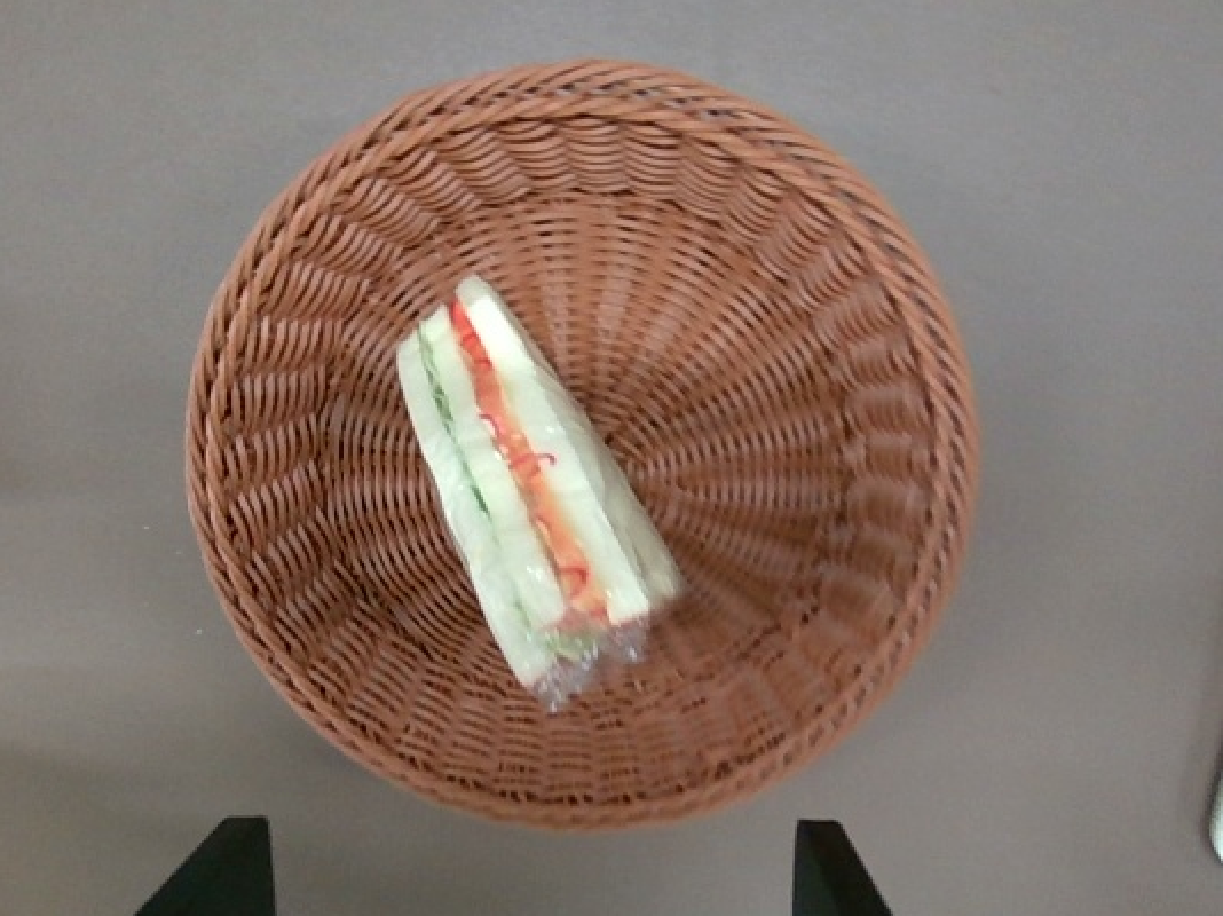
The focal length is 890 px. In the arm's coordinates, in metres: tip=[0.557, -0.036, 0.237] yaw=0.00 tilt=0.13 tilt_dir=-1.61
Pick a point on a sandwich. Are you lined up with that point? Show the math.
Sandwich: at (527, 511)
Spot straight below the gripper: (564, 617)
Gap right in the picture ≈ -0.012 m
Gap up in the picture ≈ 0.026 m
Picture right, in the arm's axes = (cos(yaw), sin(yaw)) = (cos(0.00), sin(0.00)) = (1.000, 0.000)
Picture up, in the arm's axes = (-sin(yaw), cos(yaw)) = (0.000, 1.000)
Move = gap right * picture right + gap up * picture up = -0.012 * (1.000, 0.000) + 0.026 * (0.000, 1.000) = (-0.012, 0.026) m
New position = tip + move = (0.557, -0.036) + (-0.012, 0.026) = (0.545, -0.010) m
Length of the move = sqrt((-0.012)^2 + 0.026^2) = 0.029 m
Lined up (within 0.02 m)? 0.029 >= 0.02, so no
